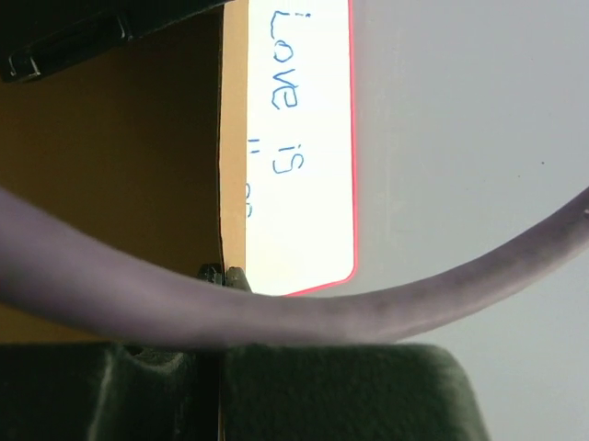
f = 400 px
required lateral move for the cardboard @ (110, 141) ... Left
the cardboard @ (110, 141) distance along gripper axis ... 7.7cm
